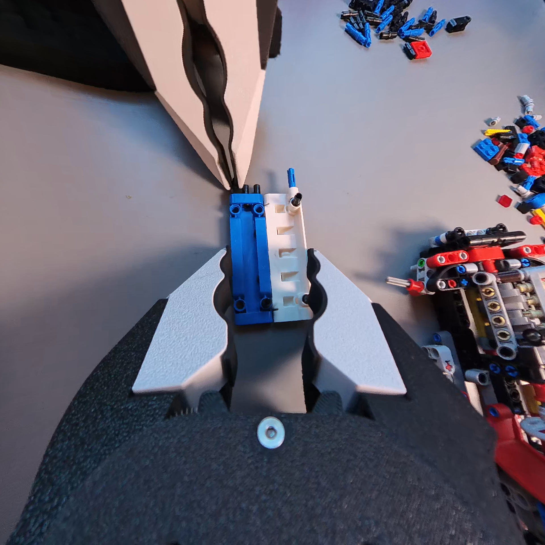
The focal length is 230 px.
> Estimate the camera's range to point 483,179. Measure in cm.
20 centimeters
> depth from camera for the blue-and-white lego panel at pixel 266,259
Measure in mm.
149 millimeters
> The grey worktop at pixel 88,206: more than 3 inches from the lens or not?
yes
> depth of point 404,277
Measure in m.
0.17 meters
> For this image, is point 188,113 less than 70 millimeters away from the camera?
no
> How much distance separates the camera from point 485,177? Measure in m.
0.20 meters
